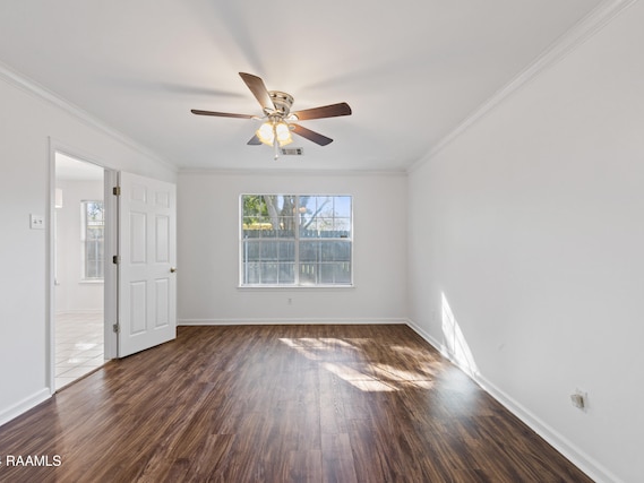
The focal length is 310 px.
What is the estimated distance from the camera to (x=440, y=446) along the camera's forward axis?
194 centimetres

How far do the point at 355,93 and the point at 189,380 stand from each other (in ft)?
9.68

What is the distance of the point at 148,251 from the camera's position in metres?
3.83

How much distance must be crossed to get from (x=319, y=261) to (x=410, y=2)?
3928 mm

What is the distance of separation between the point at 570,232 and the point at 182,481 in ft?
8.50

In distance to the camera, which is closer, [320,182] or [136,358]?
[136,358]

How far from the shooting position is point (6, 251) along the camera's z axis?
2.21 metres

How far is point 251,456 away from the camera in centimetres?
185

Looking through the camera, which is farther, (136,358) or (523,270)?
(136,358)

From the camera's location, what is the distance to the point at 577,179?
1.76 metres

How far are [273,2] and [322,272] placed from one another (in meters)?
3.96

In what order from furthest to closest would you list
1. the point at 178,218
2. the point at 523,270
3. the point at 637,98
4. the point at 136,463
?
1. the point at 178,218
2. the point at 523,270
3. the point at 136,463
4. the point at 637,98

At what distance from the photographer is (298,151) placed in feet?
12.8

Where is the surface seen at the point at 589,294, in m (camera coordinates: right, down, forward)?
(1.48, 0.29, 1.70)

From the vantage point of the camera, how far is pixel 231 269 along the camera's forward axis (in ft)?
16.2

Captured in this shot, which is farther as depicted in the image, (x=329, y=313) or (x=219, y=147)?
(x=329, y=313)

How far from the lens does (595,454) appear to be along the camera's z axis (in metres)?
1.66

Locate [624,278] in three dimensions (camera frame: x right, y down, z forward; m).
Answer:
(1.48, 0.18, 1.50)

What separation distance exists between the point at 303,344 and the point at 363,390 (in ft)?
4.52

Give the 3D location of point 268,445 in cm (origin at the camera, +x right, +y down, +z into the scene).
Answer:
(-34, 130, 195)

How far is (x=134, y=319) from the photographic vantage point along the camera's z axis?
3.62m

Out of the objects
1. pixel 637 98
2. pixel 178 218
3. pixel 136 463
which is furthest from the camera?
pixel 178 218

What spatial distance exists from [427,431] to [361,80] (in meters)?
2.51
